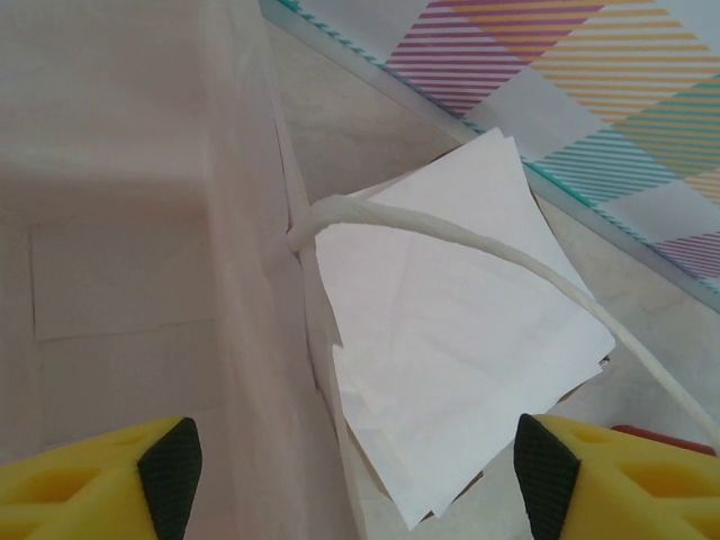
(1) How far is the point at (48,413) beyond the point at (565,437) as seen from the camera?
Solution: about 19.6 centimetres
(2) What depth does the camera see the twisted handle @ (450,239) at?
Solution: about 31.2 centimetres
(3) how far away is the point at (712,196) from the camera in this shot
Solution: about 38.1 centimetres
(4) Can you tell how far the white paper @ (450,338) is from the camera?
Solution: about 30.4 centimetres
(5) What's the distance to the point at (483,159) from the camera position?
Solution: about 32.8 centimetres
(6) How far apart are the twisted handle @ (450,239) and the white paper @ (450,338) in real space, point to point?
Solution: about 6.9 centimetres
